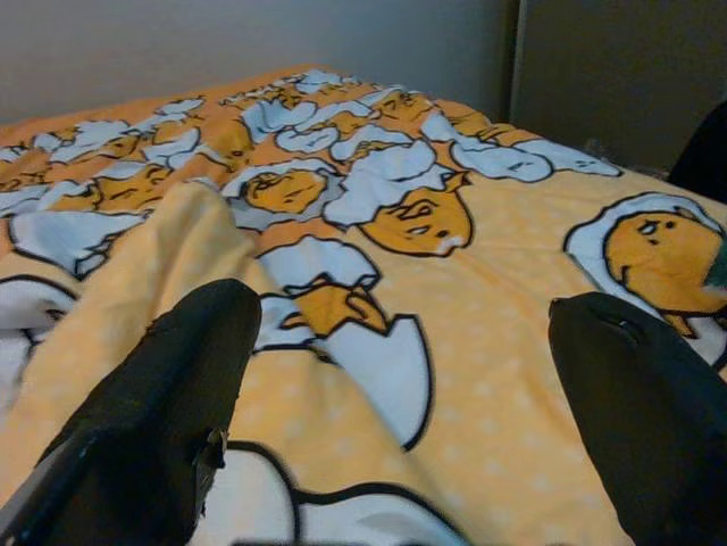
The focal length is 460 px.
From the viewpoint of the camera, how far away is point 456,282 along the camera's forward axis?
0.401m

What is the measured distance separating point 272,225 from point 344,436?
0.317 metres

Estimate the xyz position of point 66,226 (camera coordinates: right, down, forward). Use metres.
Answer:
(-0.273, -0.041, 0.423)

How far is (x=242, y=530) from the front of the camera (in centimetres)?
22.1

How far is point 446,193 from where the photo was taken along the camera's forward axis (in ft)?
1.751

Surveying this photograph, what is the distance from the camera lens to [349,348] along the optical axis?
0.349 m

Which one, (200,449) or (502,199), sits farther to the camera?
(502,199)

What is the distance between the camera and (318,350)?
31.9 cm

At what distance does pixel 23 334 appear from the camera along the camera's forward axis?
1.153 feet

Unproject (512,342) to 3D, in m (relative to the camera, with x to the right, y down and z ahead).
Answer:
(0.105, 0.051, 0.336)

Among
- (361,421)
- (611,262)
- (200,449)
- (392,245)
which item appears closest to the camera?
(200,449)

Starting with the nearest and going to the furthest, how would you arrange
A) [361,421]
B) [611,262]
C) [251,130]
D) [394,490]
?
1. [394,490]
2. [361,421]
3. [611,262]
4. [251,130]

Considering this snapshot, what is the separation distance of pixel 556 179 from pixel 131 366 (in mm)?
546

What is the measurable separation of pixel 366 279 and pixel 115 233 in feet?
0.782

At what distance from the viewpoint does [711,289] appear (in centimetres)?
33.4

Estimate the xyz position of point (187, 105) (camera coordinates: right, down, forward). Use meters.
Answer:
(-0.391, -0.365, 1.018)

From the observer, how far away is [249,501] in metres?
0.231

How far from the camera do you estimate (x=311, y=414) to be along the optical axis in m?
0.268

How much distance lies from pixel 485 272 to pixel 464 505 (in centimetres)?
20.7

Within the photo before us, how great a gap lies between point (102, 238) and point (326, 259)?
0.666ft

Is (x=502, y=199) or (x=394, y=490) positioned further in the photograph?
(x=502, y=199)

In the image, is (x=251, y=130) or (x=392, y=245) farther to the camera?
(x=251, y=130)

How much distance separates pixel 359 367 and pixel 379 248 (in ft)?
0.500
